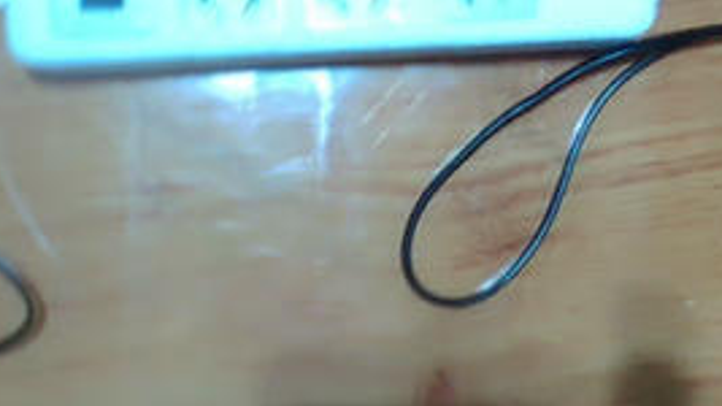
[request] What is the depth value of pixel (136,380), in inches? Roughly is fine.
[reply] 17 in.
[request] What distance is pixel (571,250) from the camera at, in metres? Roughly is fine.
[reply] 0.44 m.
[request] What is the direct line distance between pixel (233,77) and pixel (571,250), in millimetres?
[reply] 135 mm.
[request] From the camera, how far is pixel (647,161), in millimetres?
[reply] 437 mm.
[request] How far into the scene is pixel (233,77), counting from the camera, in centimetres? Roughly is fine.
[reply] 43 cm.
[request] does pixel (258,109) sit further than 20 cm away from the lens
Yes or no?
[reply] Yes.
